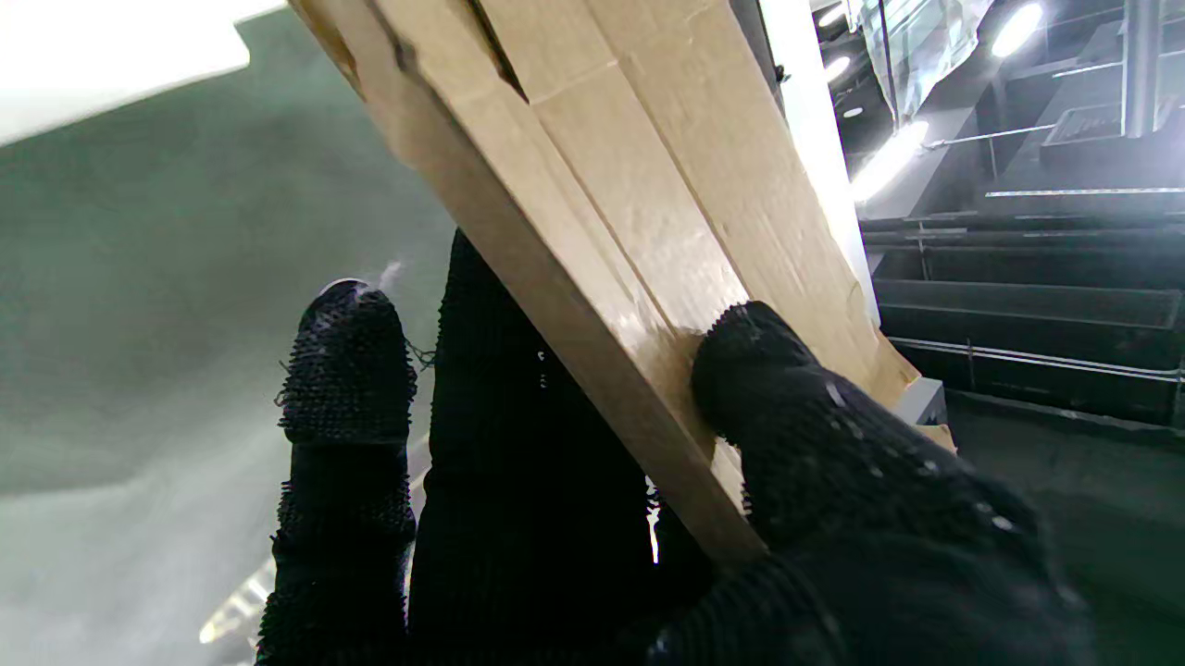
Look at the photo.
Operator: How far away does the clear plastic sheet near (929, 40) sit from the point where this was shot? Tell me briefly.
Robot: 204.6 cm, roughly.
